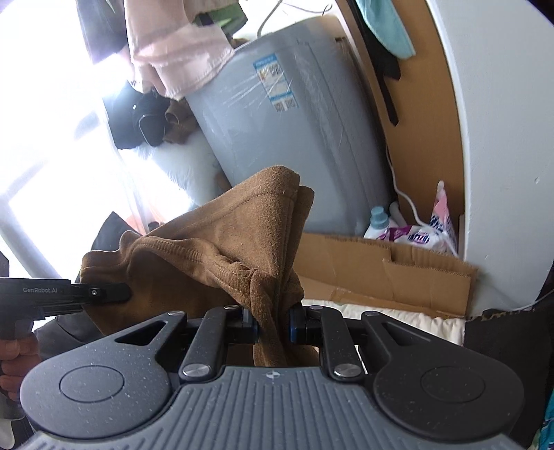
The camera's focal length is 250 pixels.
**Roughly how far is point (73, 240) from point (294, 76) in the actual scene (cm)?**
100.1

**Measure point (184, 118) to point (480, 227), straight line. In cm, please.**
91.7

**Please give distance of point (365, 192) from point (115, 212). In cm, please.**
95.9

